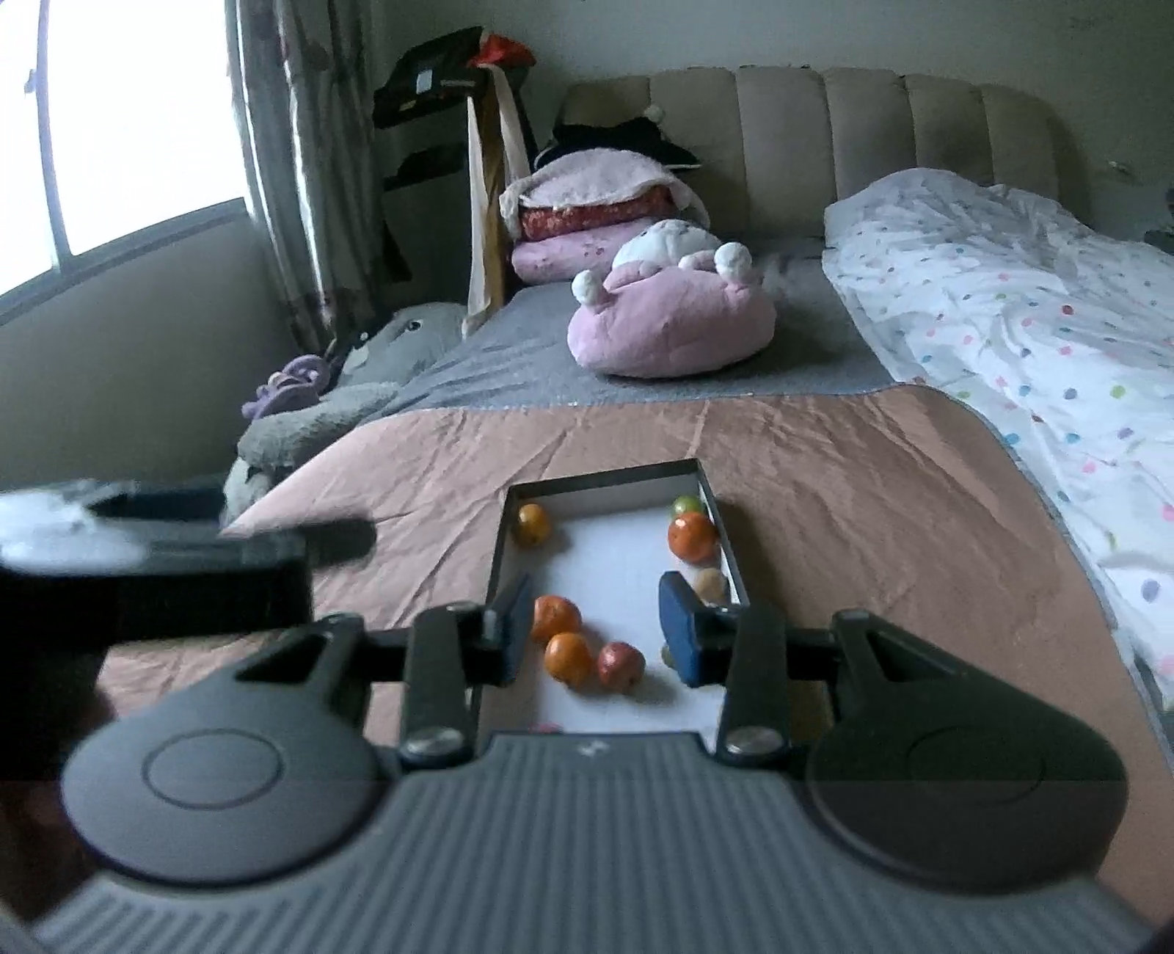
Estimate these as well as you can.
<question>If the robot collected items in top-down order as shown in the photo, which of the red apple located at (x=620, y=664) or the green fruit located at (x=686, y=505) would be collected later?
A) the green fruit
B) the red apple</question>
<answer>B)</answer>
<question>Which of the green fruit located at (x=686, y=505) or the red apple located at (x=620, y=664) has the larger y coordinate if y increases downward in the image?
A) the red apple
B) the green fruit</question>
<answer>A)</answer>
